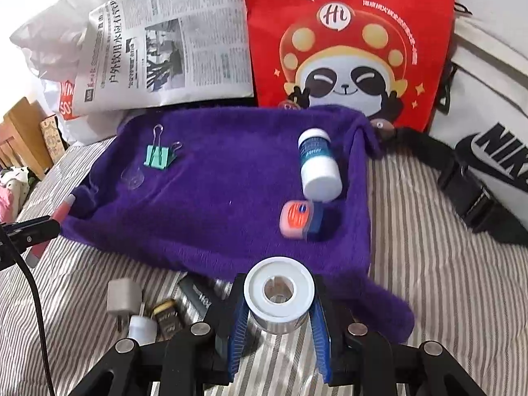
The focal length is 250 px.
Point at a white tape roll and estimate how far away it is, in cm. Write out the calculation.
Position in the image: (279, 286)
Edge pixels: (249, 308), (312, 280)
Span in pixels = √((312 − 249)² + (308 − 280)²) = 69 px
True span ≈ 2.7 cm
Depth = focal length × true span ÷ span in pixels = 250 × 2.7 ÷ 69 = 9.8 cm
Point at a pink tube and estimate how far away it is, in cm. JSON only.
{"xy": [63, 209], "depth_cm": 18.2}
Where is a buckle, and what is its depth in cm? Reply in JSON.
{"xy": [472, 202], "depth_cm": 19.6}
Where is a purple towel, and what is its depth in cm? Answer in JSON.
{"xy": [206, 214], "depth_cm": 23.7}
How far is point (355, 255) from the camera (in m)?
0.165
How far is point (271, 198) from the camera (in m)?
0.244
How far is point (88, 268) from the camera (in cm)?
21.2
